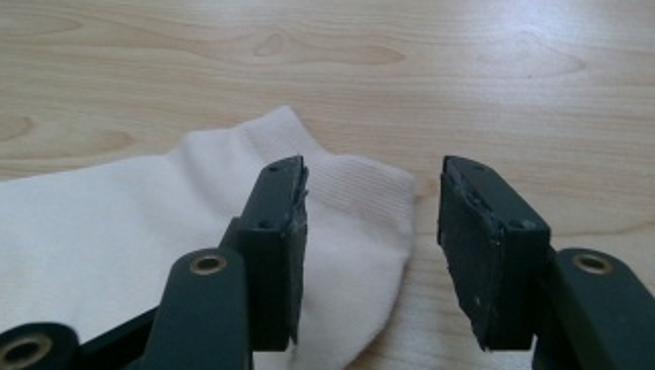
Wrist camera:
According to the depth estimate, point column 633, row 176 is 13 cm from the camera.
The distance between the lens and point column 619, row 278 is 6 cm.
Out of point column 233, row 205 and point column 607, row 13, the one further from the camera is point column 607, row 13.
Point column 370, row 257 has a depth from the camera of 13 cm.
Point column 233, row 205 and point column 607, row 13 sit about 16 cm from each other.
